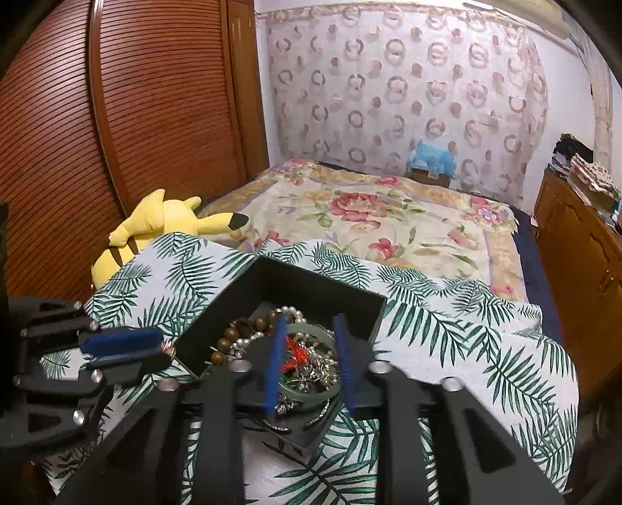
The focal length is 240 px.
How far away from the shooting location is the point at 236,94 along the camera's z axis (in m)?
0.993

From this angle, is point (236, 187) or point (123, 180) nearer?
point (123, 180)

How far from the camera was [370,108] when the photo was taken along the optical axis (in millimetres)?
1543

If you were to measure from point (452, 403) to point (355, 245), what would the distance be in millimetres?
744

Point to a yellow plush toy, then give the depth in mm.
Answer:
(156, 222), 556 mm

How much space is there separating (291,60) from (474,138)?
5.241 feet

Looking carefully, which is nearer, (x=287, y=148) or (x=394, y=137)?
(x=394, y=137)

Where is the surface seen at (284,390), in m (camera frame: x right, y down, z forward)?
(-0.018, 0.091, 0.151)

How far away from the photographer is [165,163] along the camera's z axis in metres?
0.811

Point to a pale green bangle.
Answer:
(312, 397)

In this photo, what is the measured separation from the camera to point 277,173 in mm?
1253

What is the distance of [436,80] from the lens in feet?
3.831

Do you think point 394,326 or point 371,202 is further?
point 371,202

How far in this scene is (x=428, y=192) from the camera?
3.467 feet

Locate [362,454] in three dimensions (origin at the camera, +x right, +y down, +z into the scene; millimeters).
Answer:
(40, 145, 134)

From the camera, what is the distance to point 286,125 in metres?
1.937

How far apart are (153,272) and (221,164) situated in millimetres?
974

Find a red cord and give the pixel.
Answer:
(294, 352)

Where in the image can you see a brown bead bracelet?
(226,338)

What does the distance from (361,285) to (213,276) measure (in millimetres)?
410

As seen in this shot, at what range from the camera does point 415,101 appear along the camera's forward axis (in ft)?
4.447

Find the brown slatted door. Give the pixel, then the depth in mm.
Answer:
(136,117), 599 mm
